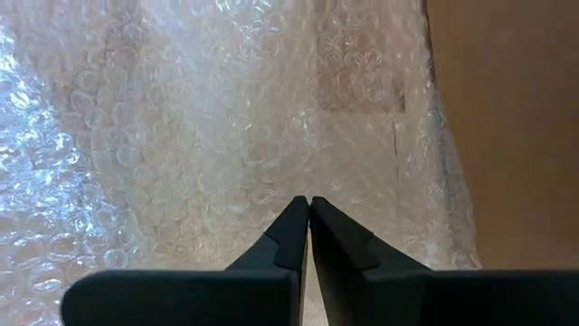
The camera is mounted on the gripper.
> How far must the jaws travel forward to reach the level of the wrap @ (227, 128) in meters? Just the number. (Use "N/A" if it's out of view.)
0.017
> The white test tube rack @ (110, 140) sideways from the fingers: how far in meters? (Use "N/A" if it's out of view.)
N/A
